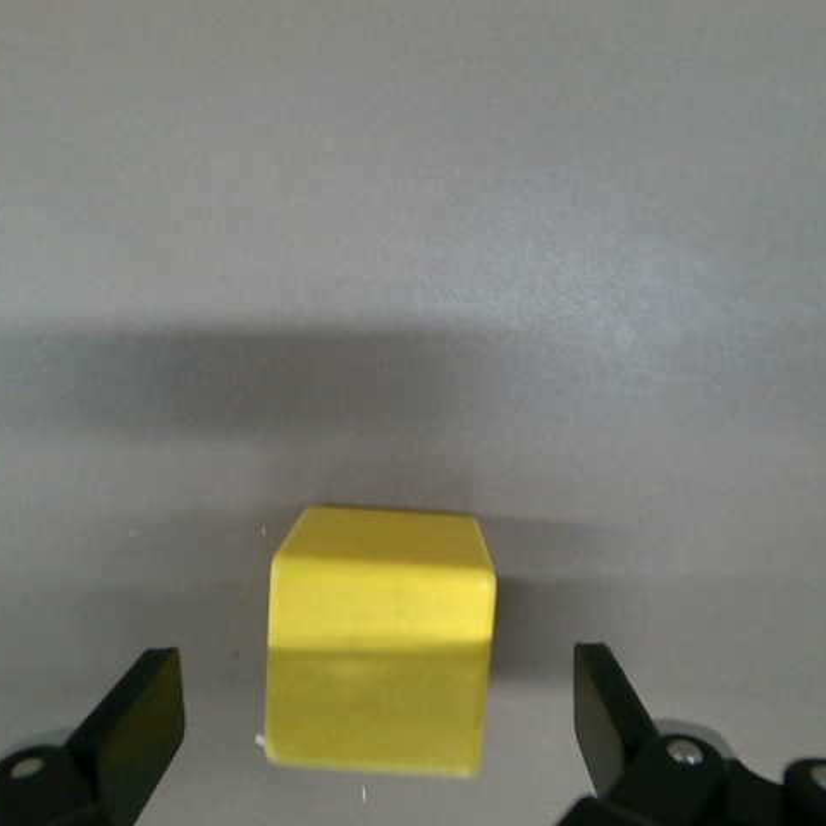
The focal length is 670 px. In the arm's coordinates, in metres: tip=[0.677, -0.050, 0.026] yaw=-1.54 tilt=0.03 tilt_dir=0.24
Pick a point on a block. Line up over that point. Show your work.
Block: pixel (379, 646)
Going straight down, the gripper lands at: (378, 658)
Offset right in the image ~ 0.001 m
Offset up in the image ~ 0.010 m
Image right, in the arm's axes = (cos(yaw), sin(yaw)) = (cos(-1.54), sin(-1.54)) = (0.031, -1.000)
Image up, in the arm's axes = (-sin(yaw), cos(yaw)) = (1.000, 0.031)
Move = offset right * image right + offset up * image up = 0.001 * (0.031, -1.000) + 0.010 * (1.000, 0.031) = (0.010, -0.001) m
New position = tip + move = (0.677, -0.050) + (0.010, -0.001) = (0.687, -0.051) m
Distance to move = sqrt(0.010**2 + (-0.001)**2) = 0.010 m
Lined up to begin with (within 0.02 m)? 0.010 < 0.02, so yes
